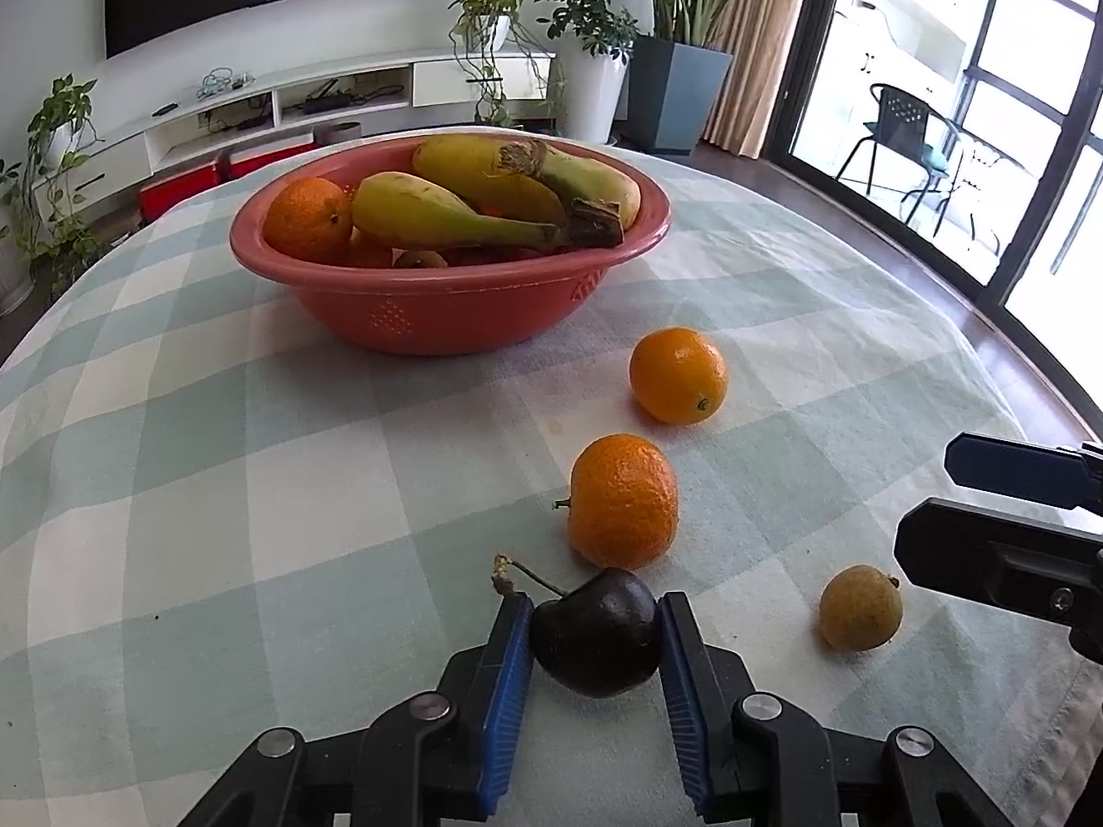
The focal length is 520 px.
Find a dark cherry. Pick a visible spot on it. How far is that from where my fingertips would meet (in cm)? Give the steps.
Where the fingertips would meet: at (591, 612), depth ≈ 13.1 cm
Dark cherry: at (597, 644), depth ≈ 10.8 cm
Forward = object depth − fingertip depth = 10.8 − 13.1 = -2.3 cm
Right of the fingertips ≈ 0.1 cm
Down from the fingertips ≈ 0.1 cm
Total distance = √(forward² + right² + down²) = √((-2.3)² + 0.1² + 0.1²) = 2.3 cm
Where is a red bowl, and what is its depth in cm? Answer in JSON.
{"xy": [447, 279], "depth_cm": 13.9}
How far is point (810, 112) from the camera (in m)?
2.014
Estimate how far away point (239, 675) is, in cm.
11.3
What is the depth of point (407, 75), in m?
1.333
